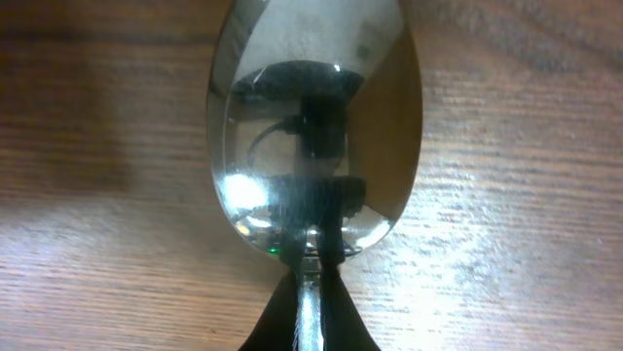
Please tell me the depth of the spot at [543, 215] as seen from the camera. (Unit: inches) 3.2 inches.
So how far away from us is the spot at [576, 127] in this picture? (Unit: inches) 2.8 inches.
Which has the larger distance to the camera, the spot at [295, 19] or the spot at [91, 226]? The spot at [91, 226].
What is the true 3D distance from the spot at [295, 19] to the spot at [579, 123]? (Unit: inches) 2.7 inches.
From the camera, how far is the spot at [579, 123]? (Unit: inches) 2.8 inches.
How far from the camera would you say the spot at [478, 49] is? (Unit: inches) 2.6 inches.
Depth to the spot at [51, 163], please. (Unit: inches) 3.3 inches.
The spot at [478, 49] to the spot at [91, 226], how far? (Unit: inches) 4.4 inches.
